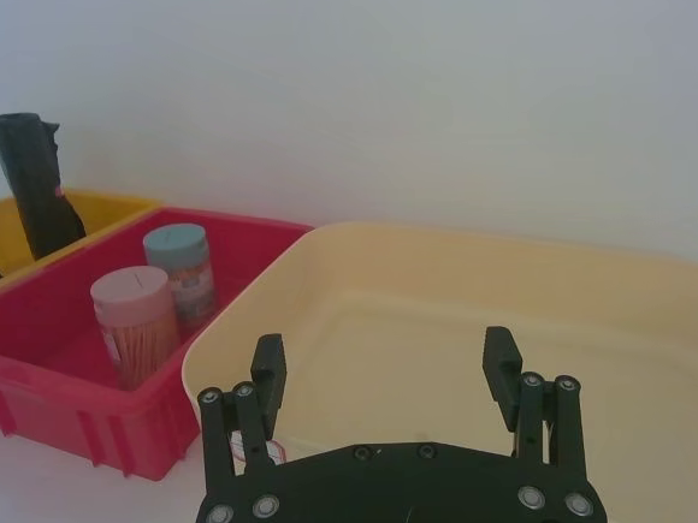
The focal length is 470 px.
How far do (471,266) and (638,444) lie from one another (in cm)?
17.1

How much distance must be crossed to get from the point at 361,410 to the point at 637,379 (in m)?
0.198

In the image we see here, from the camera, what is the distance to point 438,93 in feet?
1.206

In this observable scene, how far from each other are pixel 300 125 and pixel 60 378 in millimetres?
275

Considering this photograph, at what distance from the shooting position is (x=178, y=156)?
485mm

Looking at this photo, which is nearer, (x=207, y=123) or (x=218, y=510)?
(x=218, y=510)

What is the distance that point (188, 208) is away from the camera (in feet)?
1.552

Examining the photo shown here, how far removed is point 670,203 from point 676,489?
196 mm

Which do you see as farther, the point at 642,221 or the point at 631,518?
the point at 642,221

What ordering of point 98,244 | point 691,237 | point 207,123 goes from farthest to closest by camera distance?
1. point 207,123
2. point 98,244
3. point 691,237

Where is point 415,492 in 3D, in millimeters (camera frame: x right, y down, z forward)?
(15, 52, 105)

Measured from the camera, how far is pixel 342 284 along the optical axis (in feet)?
1.430

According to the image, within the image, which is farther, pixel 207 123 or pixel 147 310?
pixel 207 123

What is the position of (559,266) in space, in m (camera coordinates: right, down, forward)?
(0.163, 0.004, 0.362)

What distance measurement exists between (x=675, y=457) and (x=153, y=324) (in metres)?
0.335

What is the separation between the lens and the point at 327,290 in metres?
0.431

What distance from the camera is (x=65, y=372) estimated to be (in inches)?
14.18

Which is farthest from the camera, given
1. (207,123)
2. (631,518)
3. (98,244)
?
(207,123)

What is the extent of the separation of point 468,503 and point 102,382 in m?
0.325

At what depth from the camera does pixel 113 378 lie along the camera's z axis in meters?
0.355

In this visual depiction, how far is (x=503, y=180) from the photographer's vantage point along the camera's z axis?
14.97 inches

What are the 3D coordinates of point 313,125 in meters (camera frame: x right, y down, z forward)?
(-0.032, -0.122, 0.424)

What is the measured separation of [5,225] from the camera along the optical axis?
48.8cm
